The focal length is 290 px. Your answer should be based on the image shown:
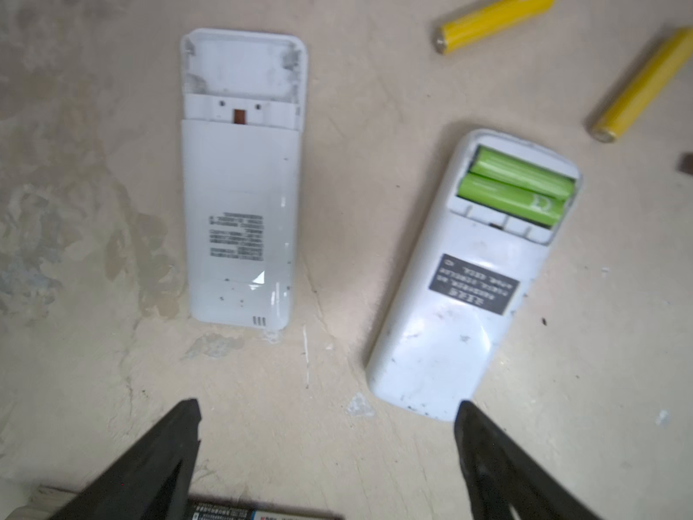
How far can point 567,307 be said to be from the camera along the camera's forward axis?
0.162m

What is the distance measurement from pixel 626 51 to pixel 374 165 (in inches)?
4.41

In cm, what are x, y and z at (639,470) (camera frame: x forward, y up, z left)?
(19.0, -11.6, -17.2)

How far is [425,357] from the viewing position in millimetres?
149

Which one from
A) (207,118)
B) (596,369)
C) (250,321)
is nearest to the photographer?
(207,118)

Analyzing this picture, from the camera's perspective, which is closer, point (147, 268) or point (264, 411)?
point (147, 268)

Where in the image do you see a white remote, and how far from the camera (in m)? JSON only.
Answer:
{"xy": [239, 216], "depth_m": 0.130}

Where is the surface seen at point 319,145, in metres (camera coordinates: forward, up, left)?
(0.138, 0.052, 0.014)

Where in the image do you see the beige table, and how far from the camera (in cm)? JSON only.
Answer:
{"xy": [38, 225], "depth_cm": 14.9}

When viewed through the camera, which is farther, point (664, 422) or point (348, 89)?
point (664, 422)

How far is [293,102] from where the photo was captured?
0.400 ft

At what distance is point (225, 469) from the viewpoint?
19.5 cm

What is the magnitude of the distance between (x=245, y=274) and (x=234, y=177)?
43 millimetres

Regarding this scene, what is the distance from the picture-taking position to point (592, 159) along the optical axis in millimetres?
142

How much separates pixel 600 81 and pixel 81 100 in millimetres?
241

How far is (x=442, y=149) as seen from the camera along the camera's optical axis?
0.139 meters

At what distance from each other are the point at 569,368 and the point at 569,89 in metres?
0.133

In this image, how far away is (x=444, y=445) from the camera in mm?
188

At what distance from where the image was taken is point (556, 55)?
130 millimetres
